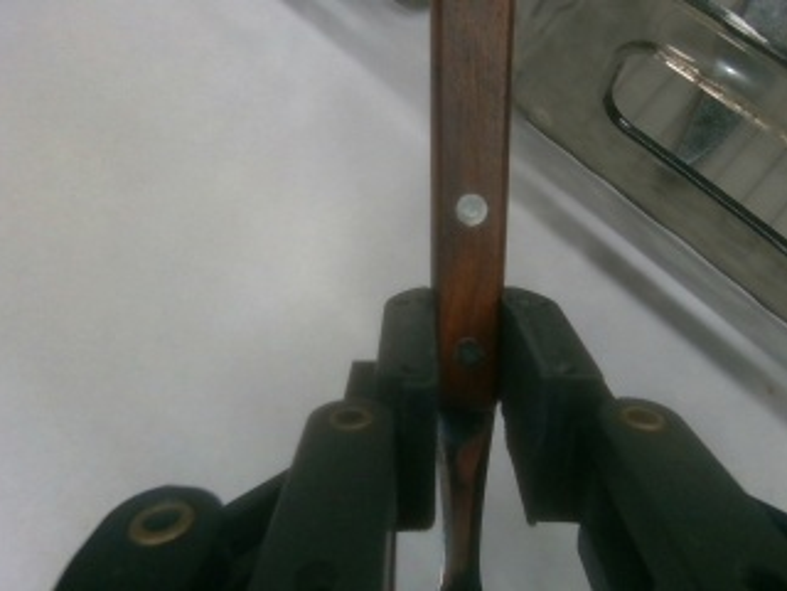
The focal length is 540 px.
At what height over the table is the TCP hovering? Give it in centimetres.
approximately 5.1 cm
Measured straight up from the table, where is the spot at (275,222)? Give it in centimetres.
approximately 0.0 cm
